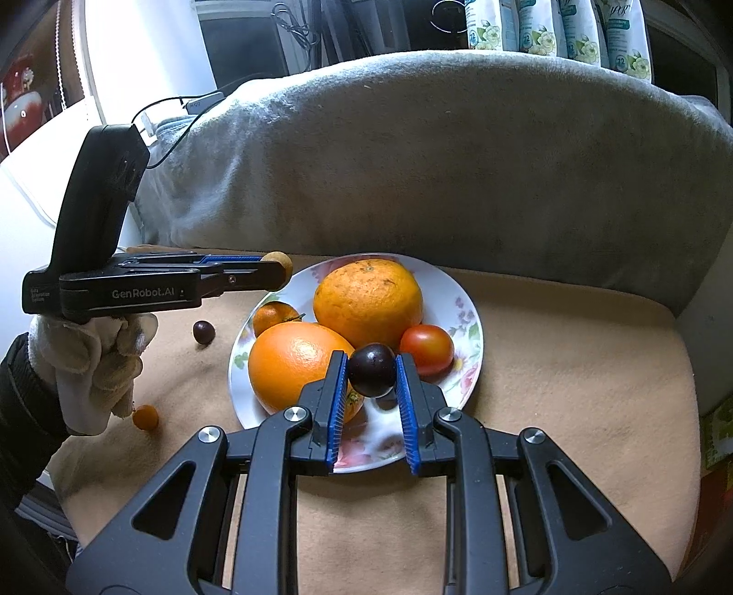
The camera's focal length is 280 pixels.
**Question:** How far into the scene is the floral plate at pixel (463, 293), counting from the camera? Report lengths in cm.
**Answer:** 19.1cm

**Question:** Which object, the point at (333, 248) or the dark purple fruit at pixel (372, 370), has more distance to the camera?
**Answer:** the point at (333, 248)

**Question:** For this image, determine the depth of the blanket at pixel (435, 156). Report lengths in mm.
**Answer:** 172mm

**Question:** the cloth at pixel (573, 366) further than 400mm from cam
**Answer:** no

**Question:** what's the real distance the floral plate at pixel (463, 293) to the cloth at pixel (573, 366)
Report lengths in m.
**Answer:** 0.099m

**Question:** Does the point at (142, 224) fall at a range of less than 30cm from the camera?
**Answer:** no

